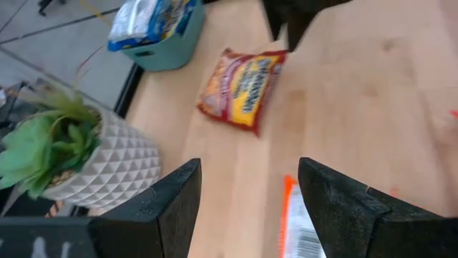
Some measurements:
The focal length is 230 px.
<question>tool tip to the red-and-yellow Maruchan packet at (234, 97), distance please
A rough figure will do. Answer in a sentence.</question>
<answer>The gap from the gripper tips to the red-and-yellow Maruchan packet at (234, 97) is around 0.24 m.</answer>
